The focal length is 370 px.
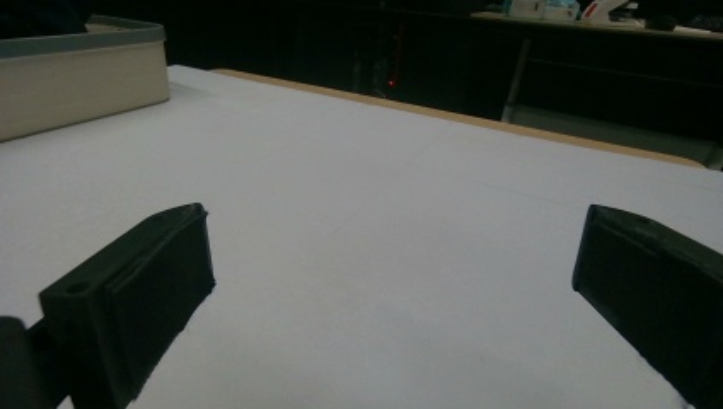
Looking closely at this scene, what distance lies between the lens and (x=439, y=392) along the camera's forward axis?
15.9 centimetres

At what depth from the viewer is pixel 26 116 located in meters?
0.360

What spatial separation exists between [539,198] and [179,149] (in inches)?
13.05

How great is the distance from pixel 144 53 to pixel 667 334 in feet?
1.715

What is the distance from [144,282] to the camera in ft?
0.212

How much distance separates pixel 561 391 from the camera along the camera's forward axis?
0.533 feet

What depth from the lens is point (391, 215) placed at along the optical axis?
275mm

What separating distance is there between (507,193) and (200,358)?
0.841 ft

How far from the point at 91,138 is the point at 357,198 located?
285mm

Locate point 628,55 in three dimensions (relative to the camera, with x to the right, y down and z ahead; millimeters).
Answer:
(1006, -560, 1383)

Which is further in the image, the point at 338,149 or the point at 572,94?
the point at 572,94

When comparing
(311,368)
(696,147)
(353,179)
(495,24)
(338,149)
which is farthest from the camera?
(696,147)

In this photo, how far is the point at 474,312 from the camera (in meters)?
0.199

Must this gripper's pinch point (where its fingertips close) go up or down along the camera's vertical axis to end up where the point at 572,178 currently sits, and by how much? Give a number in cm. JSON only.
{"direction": "up", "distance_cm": 3.1}

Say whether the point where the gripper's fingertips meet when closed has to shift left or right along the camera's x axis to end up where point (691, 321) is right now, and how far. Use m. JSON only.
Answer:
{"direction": "right", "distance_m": 0.048}

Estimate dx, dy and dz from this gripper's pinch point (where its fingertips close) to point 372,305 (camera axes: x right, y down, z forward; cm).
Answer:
(-0.3, 4.8, 8.6)

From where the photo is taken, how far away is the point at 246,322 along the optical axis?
18.5cm

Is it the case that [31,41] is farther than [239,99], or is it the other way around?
[239,99]

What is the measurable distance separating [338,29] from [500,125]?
4.500 feet

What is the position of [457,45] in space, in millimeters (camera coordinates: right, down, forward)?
(417, -686, 1591)

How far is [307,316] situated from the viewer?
191 millimetres

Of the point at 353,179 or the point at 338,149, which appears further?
the point at 338,149

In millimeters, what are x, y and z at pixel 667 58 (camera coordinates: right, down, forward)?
(1112, -528, 1335)

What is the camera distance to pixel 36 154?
335mm

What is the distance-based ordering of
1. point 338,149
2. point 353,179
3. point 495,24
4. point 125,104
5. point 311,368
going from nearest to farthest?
1. point 311,368
2. point 353,179
3. point 338,149
4. point 125,104
5. point 495,24

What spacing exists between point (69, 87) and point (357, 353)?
16.27 inches

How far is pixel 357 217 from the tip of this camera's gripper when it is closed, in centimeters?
15.8
